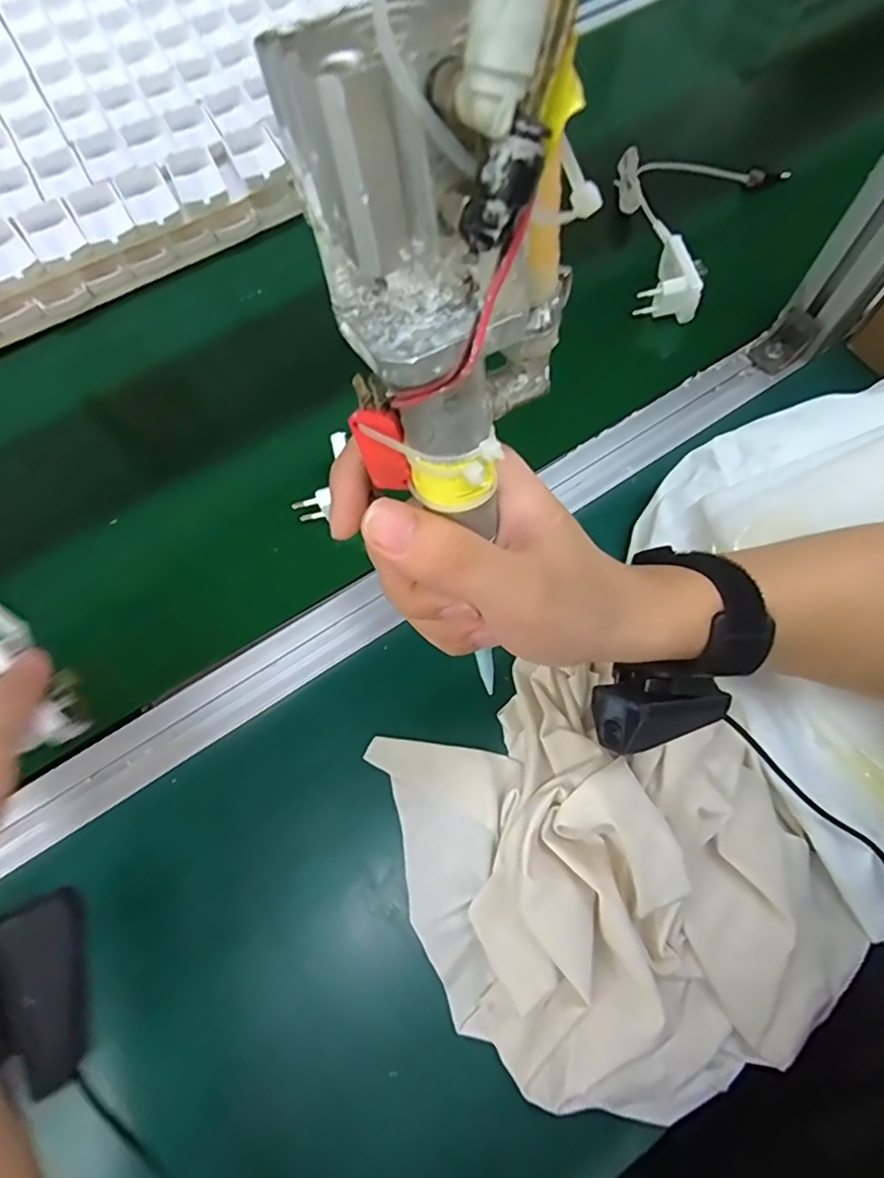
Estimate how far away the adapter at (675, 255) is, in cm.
52.6
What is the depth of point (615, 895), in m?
0.28
